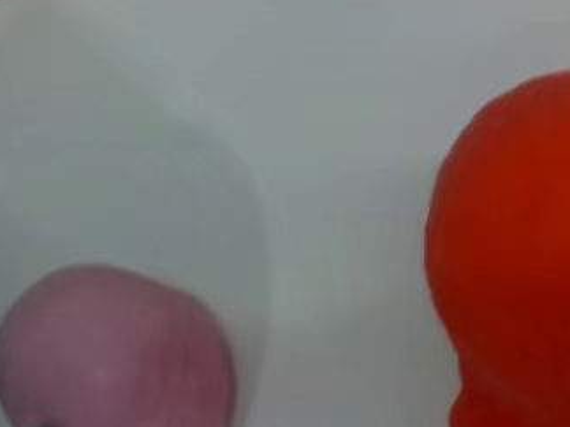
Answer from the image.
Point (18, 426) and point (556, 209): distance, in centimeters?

It comes to 15.5 cm.

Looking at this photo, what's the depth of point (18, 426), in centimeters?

Somewhere near 26.8 cm.

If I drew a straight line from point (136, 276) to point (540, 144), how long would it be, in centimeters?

Close to 12.5 cm.

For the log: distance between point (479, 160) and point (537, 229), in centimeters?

Looks like 2.0 cm.

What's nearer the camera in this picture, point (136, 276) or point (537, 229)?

Point (537, 229) is closest.

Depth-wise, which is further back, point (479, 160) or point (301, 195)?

Point (301, 195), by depth.

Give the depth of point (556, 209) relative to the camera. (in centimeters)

Roughly 17.5 cm from the viewpoint.

